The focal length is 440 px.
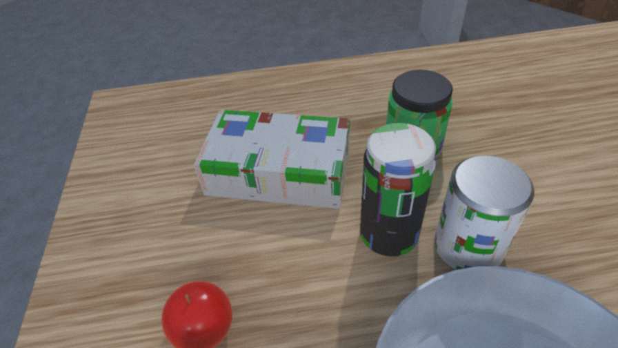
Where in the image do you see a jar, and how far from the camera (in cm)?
(422, 103), 50.5 cm

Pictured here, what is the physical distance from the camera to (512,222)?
39.4 cm

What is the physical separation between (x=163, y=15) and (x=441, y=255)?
2.566 metres

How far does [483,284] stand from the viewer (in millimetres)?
421

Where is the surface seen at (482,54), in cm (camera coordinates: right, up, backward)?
(29.2, 20.0, -73.8)

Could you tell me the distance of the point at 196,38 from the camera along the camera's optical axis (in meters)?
2.396

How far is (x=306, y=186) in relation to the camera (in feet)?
1.678

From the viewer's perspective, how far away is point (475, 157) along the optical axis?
0.426 meters

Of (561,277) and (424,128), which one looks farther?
(424,128)

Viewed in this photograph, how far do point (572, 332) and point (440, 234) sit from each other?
14.4 cm

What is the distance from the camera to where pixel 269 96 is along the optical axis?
69.3 cm

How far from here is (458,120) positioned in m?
0.629

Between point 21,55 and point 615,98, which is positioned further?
point 21,55

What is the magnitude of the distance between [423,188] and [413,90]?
0.538 ft

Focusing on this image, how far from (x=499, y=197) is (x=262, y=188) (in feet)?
0.866

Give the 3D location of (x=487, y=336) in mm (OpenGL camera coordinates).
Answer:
(168, -153, -414)

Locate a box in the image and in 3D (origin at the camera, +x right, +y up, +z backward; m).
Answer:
[275, 158], at (-0.039, 0.018, -0.515)

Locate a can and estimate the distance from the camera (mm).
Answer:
[482,212], 387 mm

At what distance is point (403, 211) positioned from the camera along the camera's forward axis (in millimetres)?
419

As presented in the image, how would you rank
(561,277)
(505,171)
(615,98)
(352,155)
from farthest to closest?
(615,98)
(352,155)
(561,277)
(505,171)
